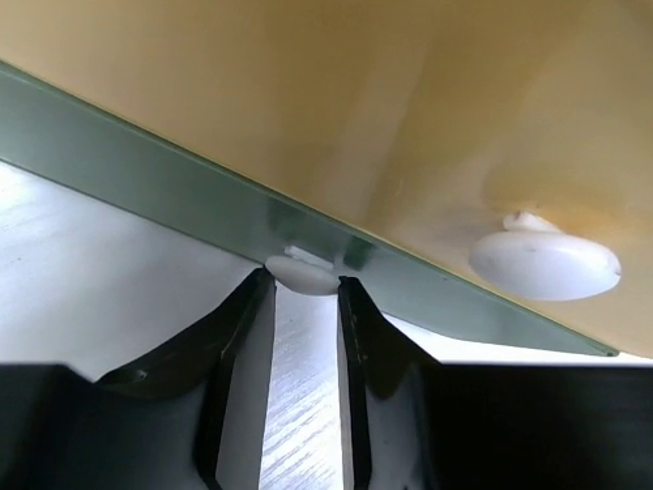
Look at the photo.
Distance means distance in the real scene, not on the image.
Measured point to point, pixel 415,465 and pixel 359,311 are 67 millimetres apart.
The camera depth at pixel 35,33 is 78 millimetres.
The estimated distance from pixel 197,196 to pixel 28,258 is 54 millimetres.
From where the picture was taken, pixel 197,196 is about 127 millimetres away.
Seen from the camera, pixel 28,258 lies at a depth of 140 millimetres.
